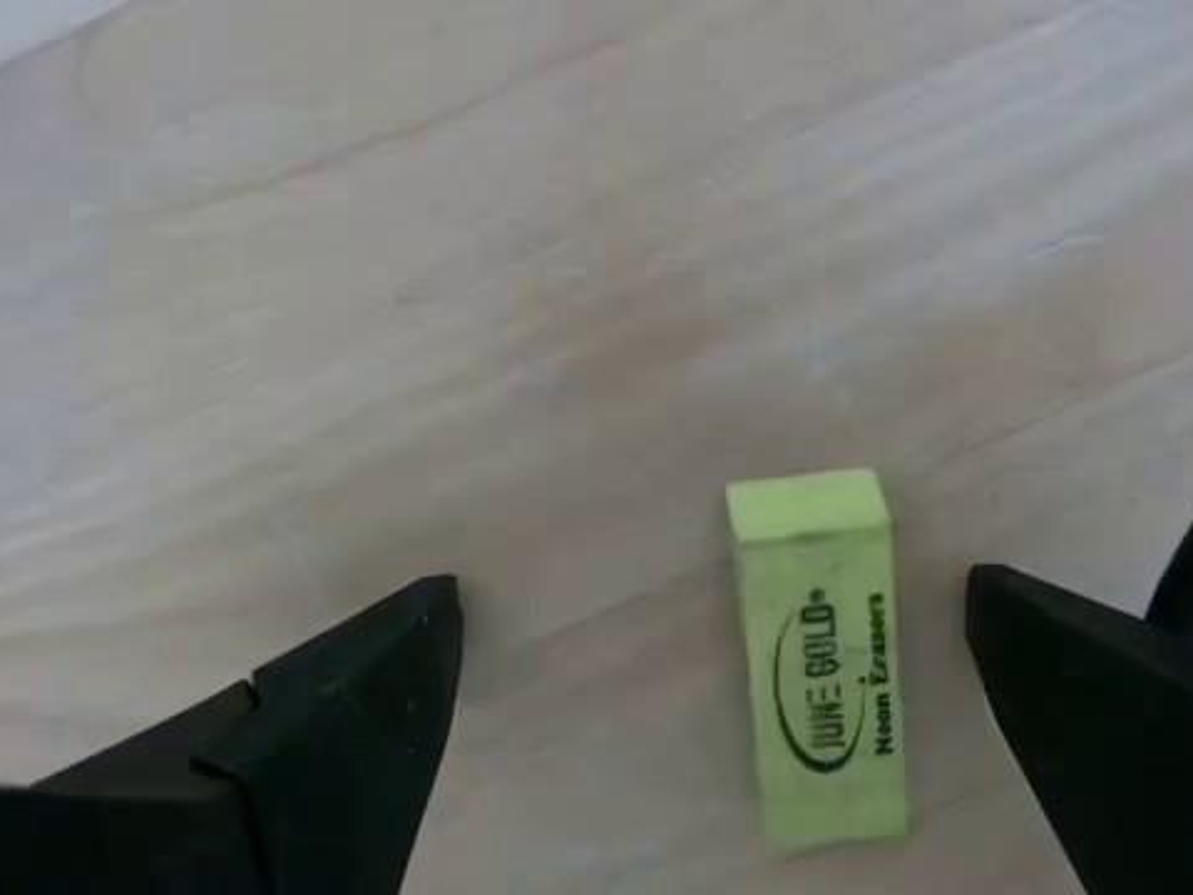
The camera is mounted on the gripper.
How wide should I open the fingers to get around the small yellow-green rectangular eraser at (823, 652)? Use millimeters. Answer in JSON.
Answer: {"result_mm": 19}
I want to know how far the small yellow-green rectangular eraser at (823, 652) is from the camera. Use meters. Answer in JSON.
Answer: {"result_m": 0.104}
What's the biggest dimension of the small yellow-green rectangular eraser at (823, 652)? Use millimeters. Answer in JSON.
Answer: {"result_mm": 51}
